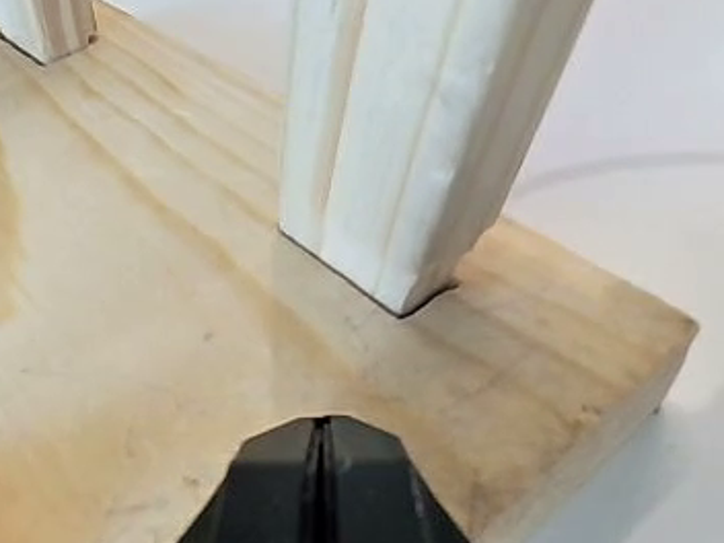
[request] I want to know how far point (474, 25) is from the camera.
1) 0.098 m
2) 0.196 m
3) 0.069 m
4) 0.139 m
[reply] 1)
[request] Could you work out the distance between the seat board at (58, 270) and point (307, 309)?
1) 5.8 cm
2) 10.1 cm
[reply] 1)
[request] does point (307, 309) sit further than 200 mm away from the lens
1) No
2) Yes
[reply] 1)
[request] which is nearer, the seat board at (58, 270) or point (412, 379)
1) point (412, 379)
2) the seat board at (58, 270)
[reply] 1)
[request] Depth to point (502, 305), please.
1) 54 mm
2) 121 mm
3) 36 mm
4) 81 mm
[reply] 2)
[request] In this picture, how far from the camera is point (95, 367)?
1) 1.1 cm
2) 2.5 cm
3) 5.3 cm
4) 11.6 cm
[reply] 4)
